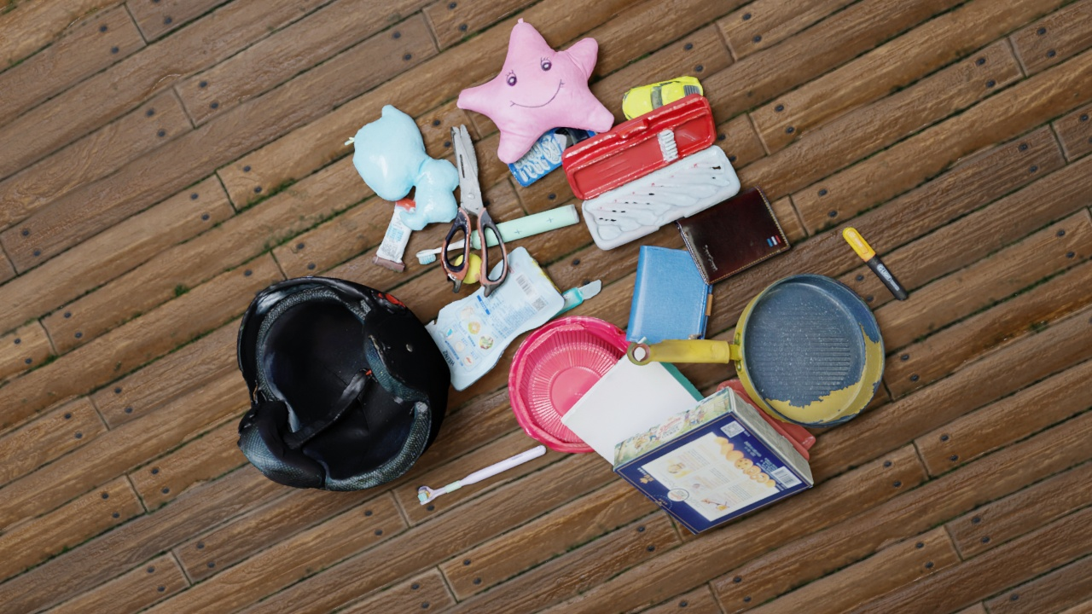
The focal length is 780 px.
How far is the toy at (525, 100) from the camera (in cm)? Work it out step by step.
Edges: (457, 106), (597, 58)
True size across the view ≈ 18.9 cm
Size in the image = sqrt((597 - 457)^2 + (106 - 58)^2) = 148 px
Depth = focal length * true size / size in the image = 780 * 18.9 / 148 = 99.6 cm
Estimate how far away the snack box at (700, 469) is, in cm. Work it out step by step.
Edges: (615, 452), (812, 485)
True size across the view ≈ 25.3 cm
Size in the image = sqrt((812 - 615)^2 + (485 - 452)^2) = 200 px
Depth = focal length * true size / size in the image = 780 * 25.3 / 200 = 98.7 cm
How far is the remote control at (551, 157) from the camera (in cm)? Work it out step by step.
Edges: (520, 185), (585, 130)
True size across the view ≈ 11.2 cm
Size in the image = sqrt((585 - 520)^2 + (185 - 130)^2) = 85 px
Depth = focal length * true size / size in the image = 780 * 11.2 / 85 = 102.8 cm
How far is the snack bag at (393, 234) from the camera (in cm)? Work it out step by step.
Edges: (406, 197), (393, 270)
True size across the view ≈ 10.0 cm
Size in the image = sqrt((406 - 393)^2 + (270 - 197)^2) = 74 px
Depth = focal length * true size / size in the image = 780 * 10.0 / 74 = 105.4 cm
